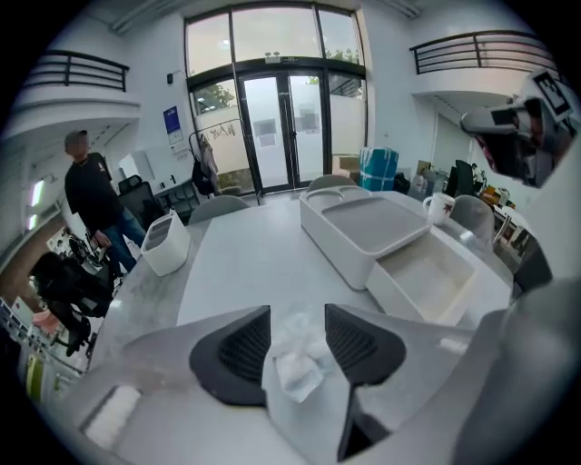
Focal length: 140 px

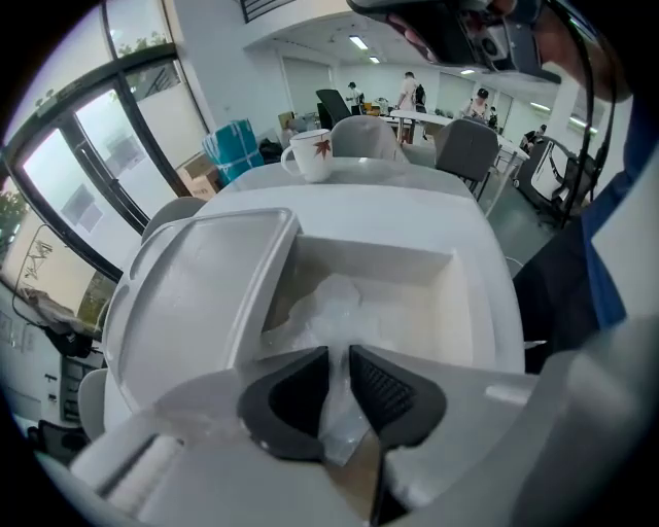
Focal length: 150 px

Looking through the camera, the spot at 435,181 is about 0.26m away.
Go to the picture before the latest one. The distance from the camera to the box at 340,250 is 0.21m.
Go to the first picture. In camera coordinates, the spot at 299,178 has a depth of 2.74m.
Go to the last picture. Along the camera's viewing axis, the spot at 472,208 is 0.20m out.
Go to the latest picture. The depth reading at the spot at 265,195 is 0.28m.
